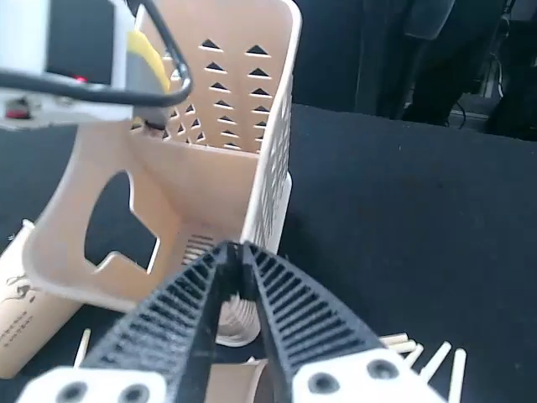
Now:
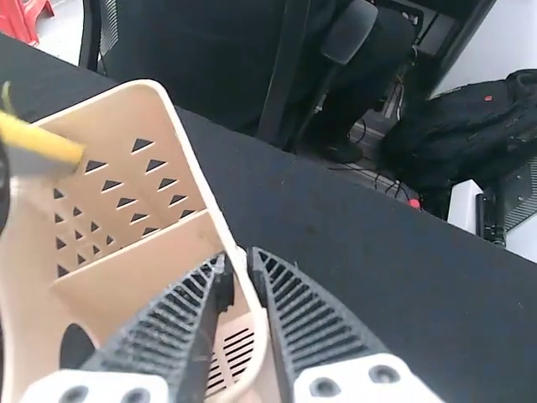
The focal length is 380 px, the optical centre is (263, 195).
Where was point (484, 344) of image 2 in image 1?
out of view
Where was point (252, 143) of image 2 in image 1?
[372, 126]
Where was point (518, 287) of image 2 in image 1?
out of view
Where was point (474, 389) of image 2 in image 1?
out of view
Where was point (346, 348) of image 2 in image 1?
on the gripper
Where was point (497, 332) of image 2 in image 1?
out of view
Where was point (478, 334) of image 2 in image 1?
out of view
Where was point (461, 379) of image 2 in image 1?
out of view
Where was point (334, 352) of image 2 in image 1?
on the gripper
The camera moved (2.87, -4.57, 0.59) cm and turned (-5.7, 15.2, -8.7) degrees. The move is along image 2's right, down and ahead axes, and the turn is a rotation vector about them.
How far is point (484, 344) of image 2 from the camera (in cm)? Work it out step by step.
Match in image 1: out of view, so can't triangulate
Depth by eye ~ 31.0 cm
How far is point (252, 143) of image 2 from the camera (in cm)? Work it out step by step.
Match in image 1: (372, 126)
Lens distortion: small
Without the rotation = (372, 126) rotated by (5.7, -15.2, 8.7) degrees = (281, 99)
Disparity in y = 99 - 143 = -44 px
Pixels from centre = 99 - 195 = -96 px
Depth = (focal length * move down - pixels from centre * move ahead) / disparity = (380 * (-4.57) - (-96) * 0.59) / (-44) = (-1736.6 - (-56.64)) / (-44) = -1679.96 / (-44) = 38.2 cm
